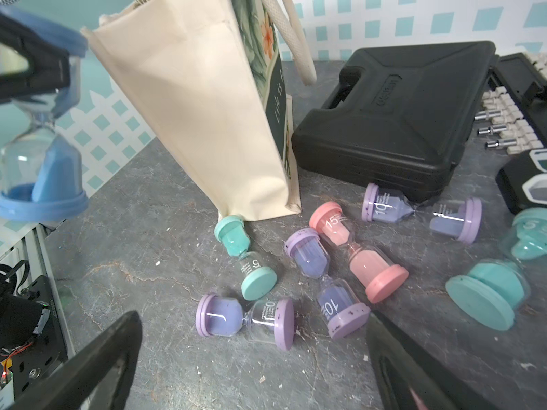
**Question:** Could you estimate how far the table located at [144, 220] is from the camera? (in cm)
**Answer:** Its depth is about 39.0 centimeters.

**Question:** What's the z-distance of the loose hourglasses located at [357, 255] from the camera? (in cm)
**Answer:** Its depth is about 23.6 centimeters.

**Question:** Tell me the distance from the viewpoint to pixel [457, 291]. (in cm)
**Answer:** Approximately 20.1 centimeters.

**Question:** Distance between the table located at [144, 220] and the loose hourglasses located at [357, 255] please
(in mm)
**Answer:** approx 349 millimeters

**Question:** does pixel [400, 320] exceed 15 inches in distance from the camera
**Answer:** no

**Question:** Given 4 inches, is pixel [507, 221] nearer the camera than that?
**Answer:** no

